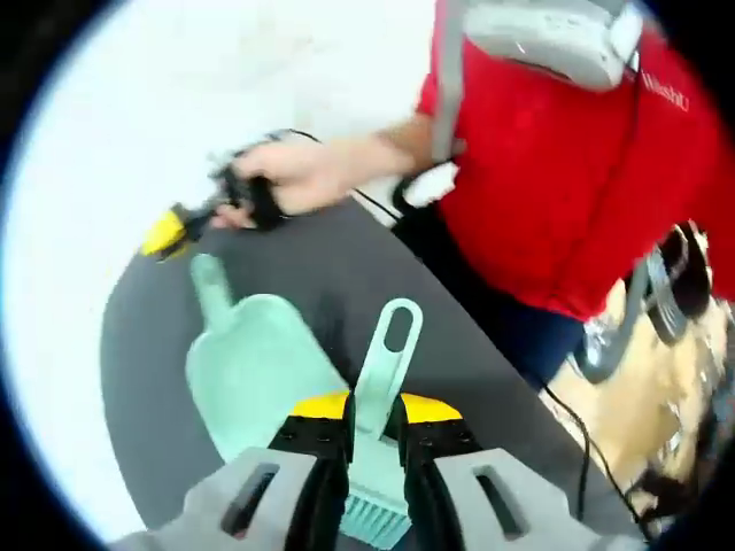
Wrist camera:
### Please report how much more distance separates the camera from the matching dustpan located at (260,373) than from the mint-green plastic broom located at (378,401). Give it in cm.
approximately 6.5 cm

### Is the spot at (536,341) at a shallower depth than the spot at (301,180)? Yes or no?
no

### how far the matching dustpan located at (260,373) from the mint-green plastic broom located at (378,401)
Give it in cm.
approximately 12.4 cm

